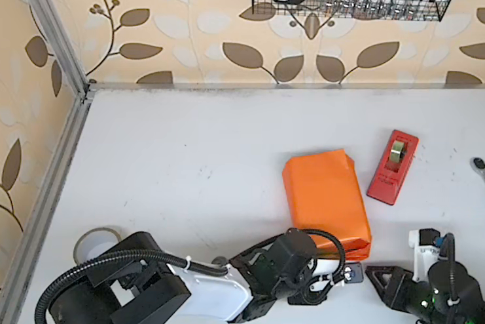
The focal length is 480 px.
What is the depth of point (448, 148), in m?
1.10
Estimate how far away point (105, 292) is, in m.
0.50
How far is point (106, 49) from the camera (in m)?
1.19
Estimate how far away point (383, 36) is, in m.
1.14
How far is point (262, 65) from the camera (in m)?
1.22
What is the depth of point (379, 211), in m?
1.02
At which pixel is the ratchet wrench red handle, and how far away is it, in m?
(478, 163), 1.061 m
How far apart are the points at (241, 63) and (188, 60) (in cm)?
13.0
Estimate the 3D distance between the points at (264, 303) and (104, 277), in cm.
26.5
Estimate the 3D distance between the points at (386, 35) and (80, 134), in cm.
76.8
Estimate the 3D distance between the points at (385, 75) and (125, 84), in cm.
67.2
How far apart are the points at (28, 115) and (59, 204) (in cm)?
20.3
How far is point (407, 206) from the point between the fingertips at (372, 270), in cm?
18.4
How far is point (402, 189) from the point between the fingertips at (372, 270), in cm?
22.0
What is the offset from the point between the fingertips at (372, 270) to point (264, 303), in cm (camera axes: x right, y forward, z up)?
-19.3, -20.8, 1.1
